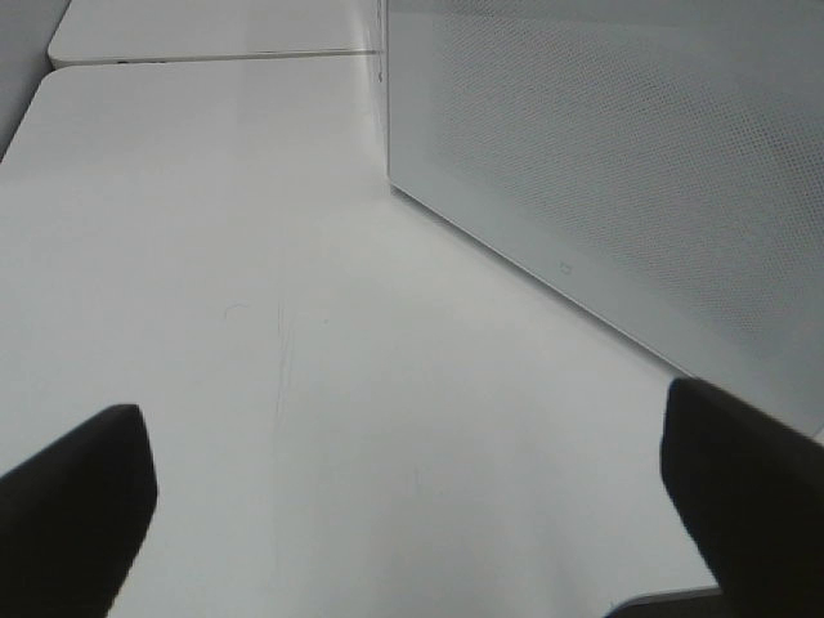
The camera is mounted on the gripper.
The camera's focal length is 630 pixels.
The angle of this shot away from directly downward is 39 degrees.
